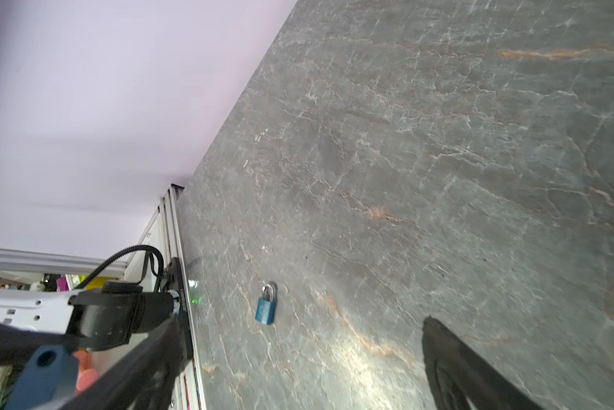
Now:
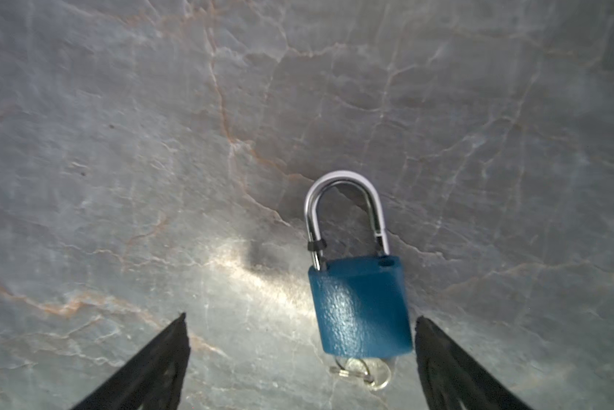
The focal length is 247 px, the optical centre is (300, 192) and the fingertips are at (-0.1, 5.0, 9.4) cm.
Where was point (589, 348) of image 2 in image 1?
out of view
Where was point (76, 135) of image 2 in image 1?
[449, 253]
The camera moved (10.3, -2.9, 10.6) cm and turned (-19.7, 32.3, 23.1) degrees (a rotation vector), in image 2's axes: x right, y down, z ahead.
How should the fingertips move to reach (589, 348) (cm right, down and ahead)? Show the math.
In image 1: out of view, so can't triangulate
Estimated depth ≈ 9.7 cm
Right of the camera ≈ 11.4 cm
Down from the camera ≈ 5.7 cm
From the fingertips = (right, down, depth) - fingertips = (11.4, 5.7, 9.7) - (-0.1, 5.0, 9.4) = (11.5, 0.7, 0.3) cm
Between the fingers? no
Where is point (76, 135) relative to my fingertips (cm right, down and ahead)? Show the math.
In image 1: (449, 253)
Lens distortion: small
With the camera's turn undone = (449, 253) rotated by (19.7, -32.3, -23.1) degrees = (291, 136)
Parallax in x = 291 - 76 = 215 px
Pixels from centre = 291 - 300 = -9 px
Depth = (focal length · move right - pixels from centre · move ahead) / parallax = (247 · 10.3 - (-9) · 10.6) / 215 = (2544.1 - (-95.4)) / 215 = 2639.5 / 215 = 12.3 cm
Right of the camera ≈ -11.2 cm
Down from the camera ≈ -2.6 cm
From the fingertips = (right, down, depth) - fingertips = (-11.2, -2.6, 12.3) - (-0.1, 5.0, 9.4) = (-11.1, -7.6, 2.9) cm
Between the fingers? no
